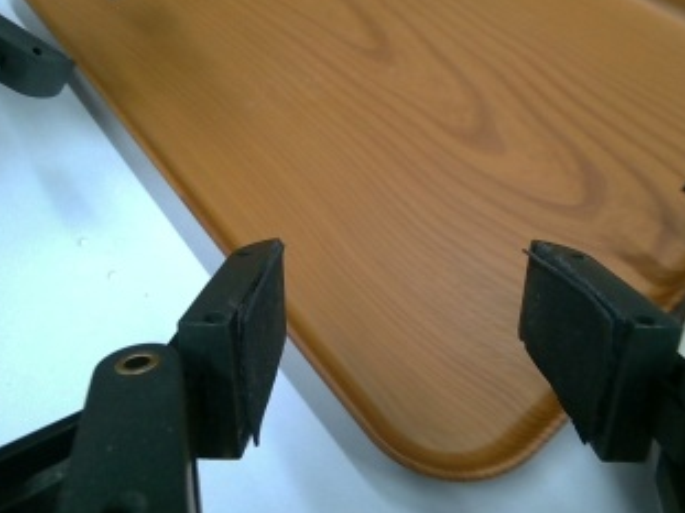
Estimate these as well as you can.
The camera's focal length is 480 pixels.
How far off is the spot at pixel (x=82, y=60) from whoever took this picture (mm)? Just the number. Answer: 250
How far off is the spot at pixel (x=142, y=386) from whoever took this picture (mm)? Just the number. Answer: 64
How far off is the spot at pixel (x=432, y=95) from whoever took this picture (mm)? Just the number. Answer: 222
